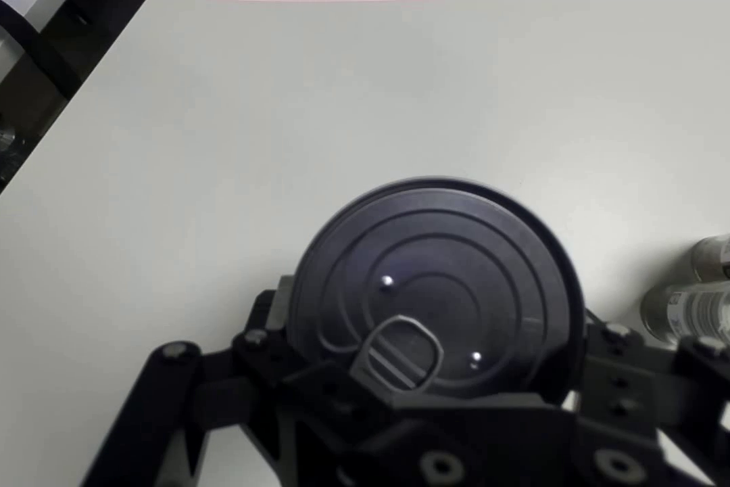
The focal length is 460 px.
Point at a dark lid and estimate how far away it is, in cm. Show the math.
Pixel: (434, 256)
Edges: (297, 270), (582, 302)
Size in pixels = √((582 − 297)² + (302 − 270)²) = 287 px
Physical size ≈ 8.2 cm
Distance from the camera = focal length × physical size ÷ size in pixels = 460 × 8.2 ÷ 287 = 13.1 cm
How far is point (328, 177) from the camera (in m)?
0.383
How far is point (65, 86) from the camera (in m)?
0.444
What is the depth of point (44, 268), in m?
0.401
